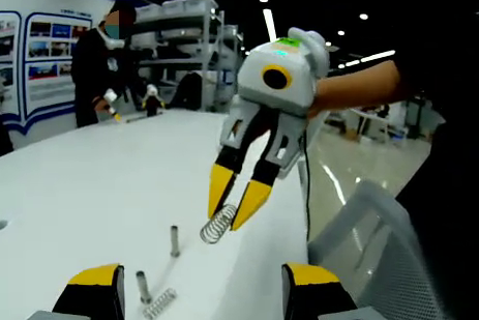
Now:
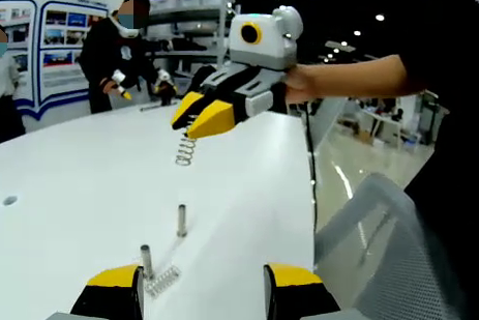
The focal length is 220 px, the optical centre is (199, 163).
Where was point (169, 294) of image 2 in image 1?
[166, 316]
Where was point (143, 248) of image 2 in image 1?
[138, 274]
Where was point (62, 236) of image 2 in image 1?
[56, 261]
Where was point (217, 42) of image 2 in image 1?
[202, 49]
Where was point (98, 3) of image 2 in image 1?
[82, 13]
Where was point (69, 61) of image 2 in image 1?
[54, 73]
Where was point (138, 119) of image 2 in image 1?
[125, 132]
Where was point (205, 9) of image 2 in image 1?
[189, 16]
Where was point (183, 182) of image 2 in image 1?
[174, 199]
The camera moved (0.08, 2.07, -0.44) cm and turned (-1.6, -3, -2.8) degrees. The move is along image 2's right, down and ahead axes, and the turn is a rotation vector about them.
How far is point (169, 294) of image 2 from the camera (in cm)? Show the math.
In image 1: (166, 316)
Lens distortion: too large to triangulate
Depth ≈ 24.1 cm
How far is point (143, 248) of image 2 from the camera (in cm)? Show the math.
In image 1: (138, 274)
Lens distortion: too large to triangulate
Depth ≈ 24.0 cm
